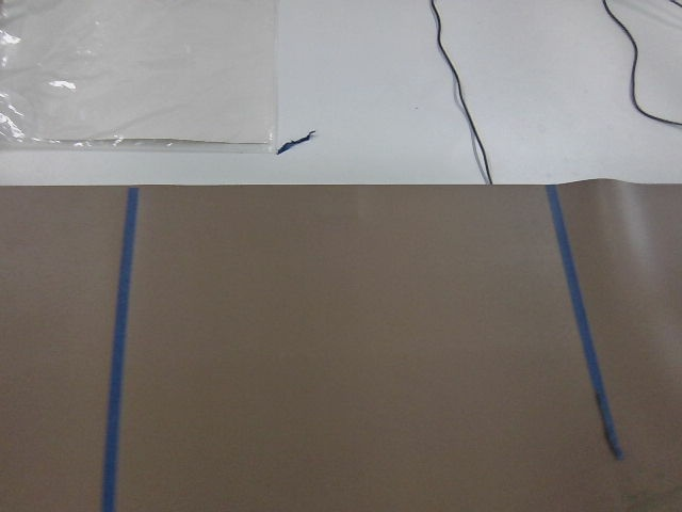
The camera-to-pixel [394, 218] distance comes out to 44.7 centimeters.
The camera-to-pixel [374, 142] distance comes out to 57.0 centimeters.
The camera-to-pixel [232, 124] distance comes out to 56.0 centimeters.
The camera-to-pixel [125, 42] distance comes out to 58.9 centimeters.
